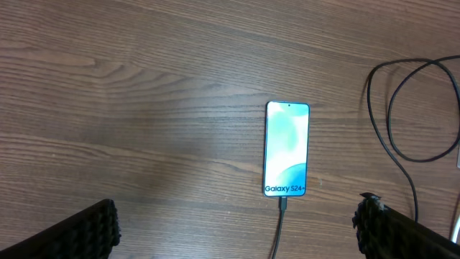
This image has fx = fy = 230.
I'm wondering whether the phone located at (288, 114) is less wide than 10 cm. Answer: Yep
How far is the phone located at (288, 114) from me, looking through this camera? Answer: Depth: 15.2 in.
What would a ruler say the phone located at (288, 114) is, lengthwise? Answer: 6.1 in, roughly.
